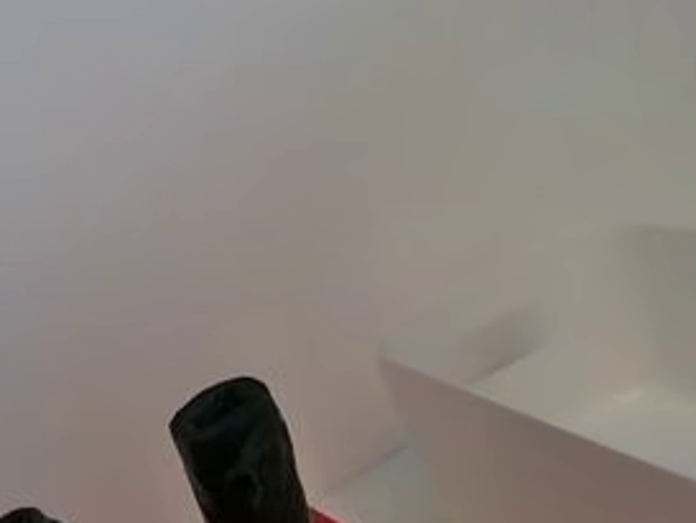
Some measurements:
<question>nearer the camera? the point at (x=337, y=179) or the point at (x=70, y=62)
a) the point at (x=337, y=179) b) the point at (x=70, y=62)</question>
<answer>b) the point at (x=70, y=62)</answer>
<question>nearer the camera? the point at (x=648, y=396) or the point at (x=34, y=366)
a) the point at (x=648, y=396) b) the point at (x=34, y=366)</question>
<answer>b) the point at (x=34, y=366)</answer>
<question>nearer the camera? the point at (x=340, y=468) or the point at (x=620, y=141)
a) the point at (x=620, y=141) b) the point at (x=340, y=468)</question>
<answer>b) the point at (x=340, y=468)</answer>
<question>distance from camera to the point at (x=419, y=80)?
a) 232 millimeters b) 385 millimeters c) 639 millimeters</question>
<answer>c) 639 millimeters</answer>
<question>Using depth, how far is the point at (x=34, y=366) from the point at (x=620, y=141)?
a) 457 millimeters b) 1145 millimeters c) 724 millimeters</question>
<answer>a) 457 millimeters</answer>
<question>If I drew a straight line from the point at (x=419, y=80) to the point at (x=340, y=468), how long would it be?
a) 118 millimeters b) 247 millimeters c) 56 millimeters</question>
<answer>b) 247 millimeters</answer>
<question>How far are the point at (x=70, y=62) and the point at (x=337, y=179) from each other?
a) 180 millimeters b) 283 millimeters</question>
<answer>a) 180 millimeters</answer>
